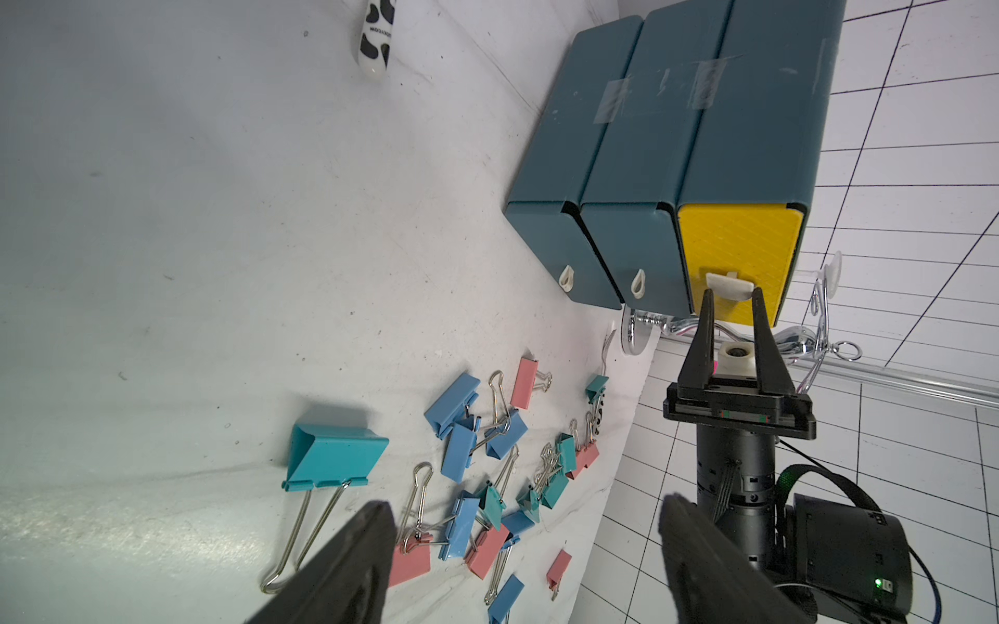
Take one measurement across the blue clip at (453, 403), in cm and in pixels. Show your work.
Physical size ≈ 5.3 cm
Opposite edges: (433, 428), (475, 378)
Apparent size = √((475 − 433)² + (428 − 378)²) = 65 px
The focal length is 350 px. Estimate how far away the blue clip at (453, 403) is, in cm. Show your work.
Distance = focal length × physical size ÷ apparent size = 350 × 5.3 ÷ 65 = 28.5 cm
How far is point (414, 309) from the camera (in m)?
0.263
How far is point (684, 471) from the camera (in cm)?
80.8
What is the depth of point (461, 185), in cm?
28.2
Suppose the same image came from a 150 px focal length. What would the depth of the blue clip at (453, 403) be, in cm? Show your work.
Distance = focal length × physical size ÷ apparent size = 150 × 5.3 ÷ 65 = 12.2 cm
